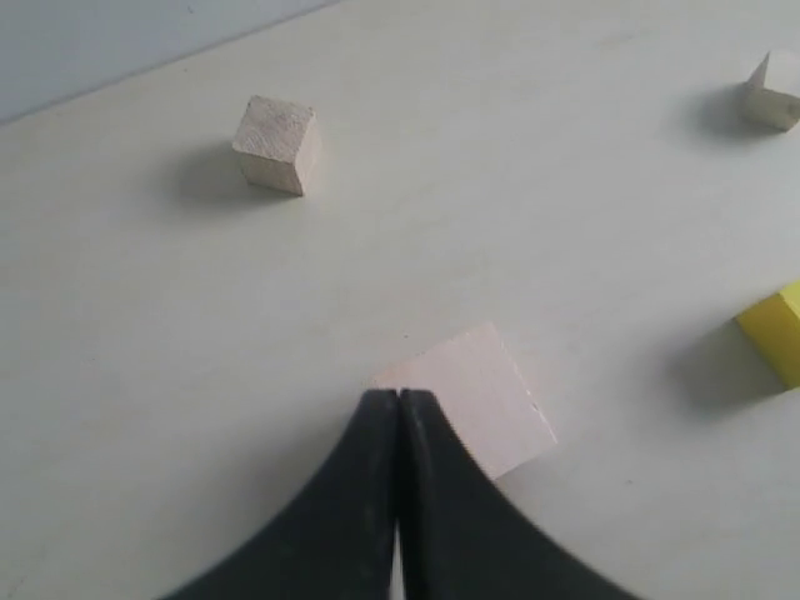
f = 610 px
For the yellow cube at [770, 324] versus the smaller pale wood cube at [276, 143] in the camera frame, the vertical direction is down.
In the frame, the mid-size pale cube at [773, 86] relative to the smaller pale wood cube at [276, 143] is on the right.
With the smaller pale wood cube at [276, 143] as the reference, the yellow cube at [770, 324] lies to the right in the picture.
In image terms, the vertical direction the yellow cube at [770, 324] must move to reach the mid-size pale cube at [773, 86] is up.
